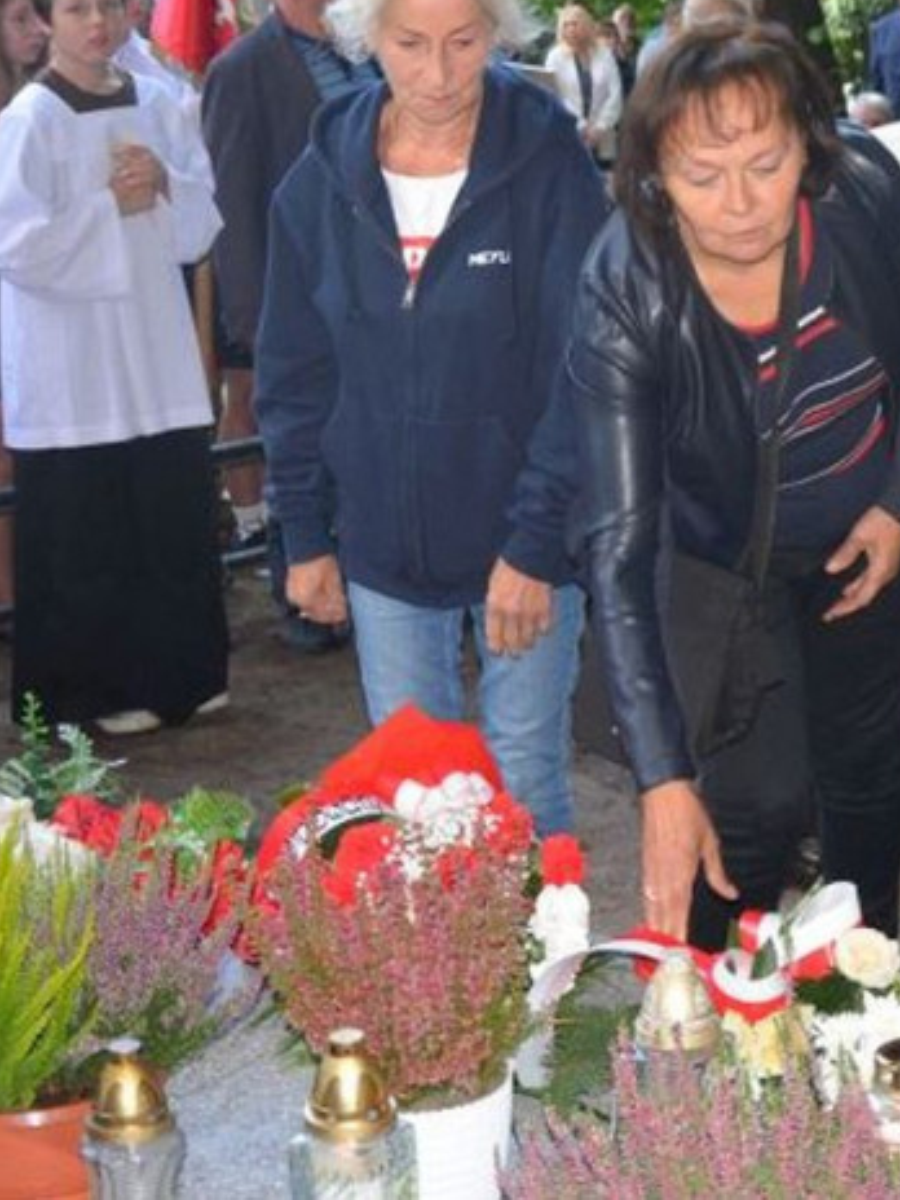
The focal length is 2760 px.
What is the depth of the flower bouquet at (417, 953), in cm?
223.2
